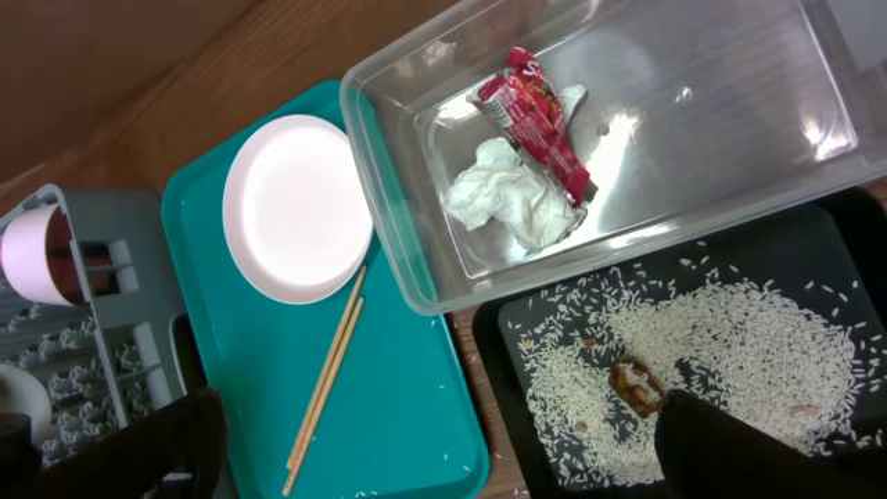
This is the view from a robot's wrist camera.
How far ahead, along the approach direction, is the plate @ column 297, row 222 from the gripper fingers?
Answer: 14.2 in
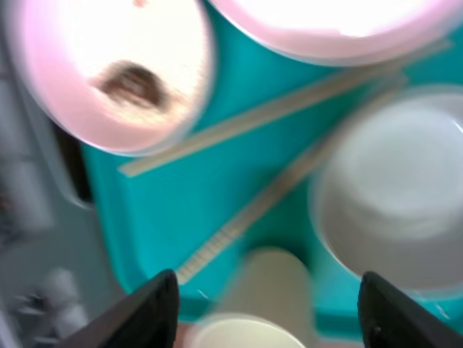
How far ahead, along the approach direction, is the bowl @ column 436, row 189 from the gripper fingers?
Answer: 4.5 in
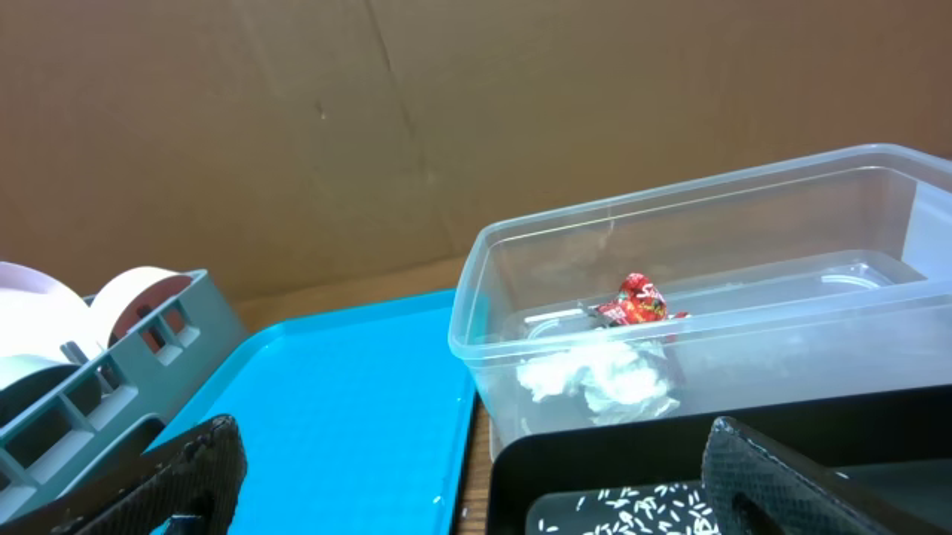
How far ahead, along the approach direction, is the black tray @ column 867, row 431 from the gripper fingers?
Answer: 4.7 in
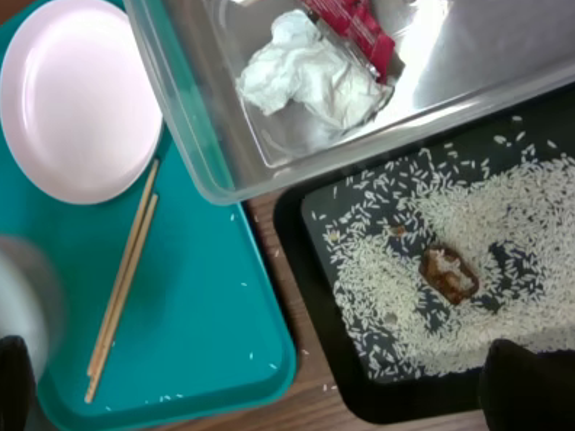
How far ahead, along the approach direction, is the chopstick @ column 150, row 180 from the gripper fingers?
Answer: 12.5 in
